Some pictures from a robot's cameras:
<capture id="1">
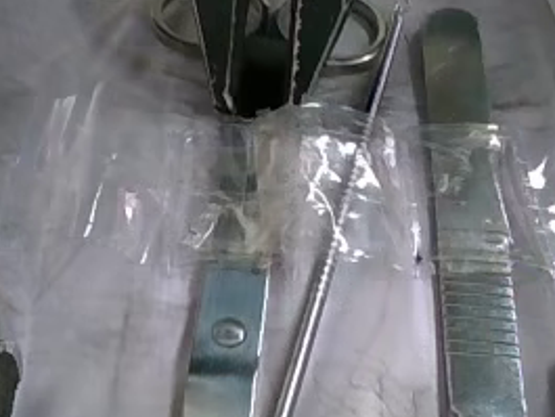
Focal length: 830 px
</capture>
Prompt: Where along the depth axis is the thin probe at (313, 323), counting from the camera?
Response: 10.6 centimeters, roughly.

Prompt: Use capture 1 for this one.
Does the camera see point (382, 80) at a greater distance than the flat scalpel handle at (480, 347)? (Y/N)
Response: Y

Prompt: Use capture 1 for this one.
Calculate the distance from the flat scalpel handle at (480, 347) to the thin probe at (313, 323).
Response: Close to 2.1 centimeters.

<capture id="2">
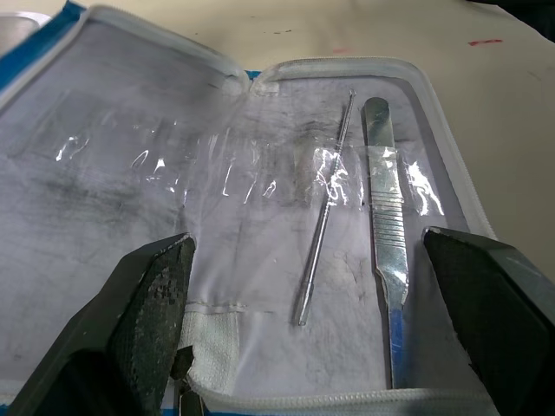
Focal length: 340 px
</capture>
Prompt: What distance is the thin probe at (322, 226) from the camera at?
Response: Around 10.7 centimeters.

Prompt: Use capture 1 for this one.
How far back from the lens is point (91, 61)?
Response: Depth: 13.9 centimeters.

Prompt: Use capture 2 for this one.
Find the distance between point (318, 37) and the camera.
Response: Looks like 21.3 centimeters.

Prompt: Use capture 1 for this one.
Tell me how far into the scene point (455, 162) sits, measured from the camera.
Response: Point (455, 162) sits about 12.7 centimeters away.

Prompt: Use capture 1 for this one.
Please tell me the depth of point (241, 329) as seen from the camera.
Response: It's about 10.4 centimeters away.

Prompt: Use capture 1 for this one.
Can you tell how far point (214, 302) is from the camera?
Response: 10.7 centimeters from the camera.

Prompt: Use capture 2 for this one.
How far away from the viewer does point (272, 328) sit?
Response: I'd say 8.8 centimeters.

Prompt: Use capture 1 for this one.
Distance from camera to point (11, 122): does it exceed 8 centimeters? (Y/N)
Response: Y

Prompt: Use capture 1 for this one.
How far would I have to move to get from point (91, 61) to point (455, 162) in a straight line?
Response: The distance is about 6.1 centimeters.

